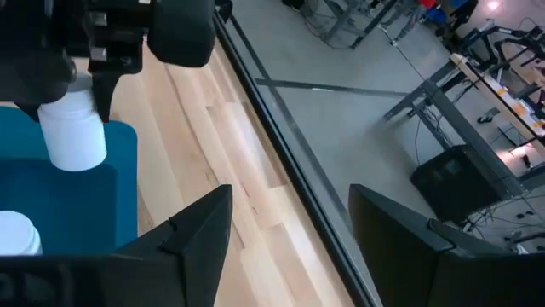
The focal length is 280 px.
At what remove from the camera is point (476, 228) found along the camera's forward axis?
2.154 meters

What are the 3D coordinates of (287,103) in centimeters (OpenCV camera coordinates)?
(13.5, -37.9, 215.5)

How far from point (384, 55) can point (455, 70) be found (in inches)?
58.71

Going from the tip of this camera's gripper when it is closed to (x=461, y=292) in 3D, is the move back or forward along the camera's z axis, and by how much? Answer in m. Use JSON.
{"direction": "back", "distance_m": 0.058}

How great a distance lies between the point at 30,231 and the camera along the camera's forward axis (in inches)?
7.62

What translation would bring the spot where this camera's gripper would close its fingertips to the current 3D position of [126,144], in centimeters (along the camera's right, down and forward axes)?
(-16.5, -2.7, 18.8)

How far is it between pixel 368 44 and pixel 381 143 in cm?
214.7

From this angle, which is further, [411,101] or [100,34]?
[411,101]

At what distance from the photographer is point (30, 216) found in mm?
255

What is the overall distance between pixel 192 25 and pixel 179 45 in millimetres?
14

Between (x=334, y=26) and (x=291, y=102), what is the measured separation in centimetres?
169.1

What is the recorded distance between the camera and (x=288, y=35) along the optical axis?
113.55 inches

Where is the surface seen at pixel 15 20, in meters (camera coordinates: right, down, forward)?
(-0.089, -0.047, 0.097)

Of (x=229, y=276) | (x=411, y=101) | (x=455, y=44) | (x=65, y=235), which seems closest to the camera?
(x=65, y=235)

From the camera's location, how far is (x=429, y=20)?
4.766 metres

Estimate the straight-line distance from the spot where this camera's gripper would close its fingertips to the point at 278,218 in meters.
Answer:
0.307

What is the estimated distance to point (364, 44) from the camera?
393.9 cm

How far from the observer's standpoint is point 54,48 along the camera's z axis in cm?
9.9

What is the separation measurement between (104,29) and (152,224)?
215 mm

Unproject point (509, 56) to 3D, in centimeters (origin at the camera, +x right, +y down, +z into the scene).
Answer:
(254.1, -101.3, 290.4)

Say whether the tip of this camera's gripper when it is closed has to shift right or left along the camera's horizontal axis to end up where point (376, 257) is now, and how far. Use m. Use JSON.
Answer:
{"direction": "right", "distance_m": 0.021}

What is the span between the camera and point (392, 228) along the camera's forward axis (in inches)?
2.91

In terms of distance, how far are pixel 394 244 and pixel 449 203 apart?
2.552 m

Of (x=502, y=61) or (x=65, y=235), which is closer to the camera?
(x=65, y=235)

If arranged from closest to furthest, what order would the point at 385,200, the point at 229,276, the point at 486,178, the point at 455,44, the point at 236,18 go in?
the point at 385,200, the point at 229,276, the point at 486,178, the point at 236,18, the point at 455,44

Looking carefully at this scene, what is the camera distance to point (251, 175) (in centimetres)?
42.5
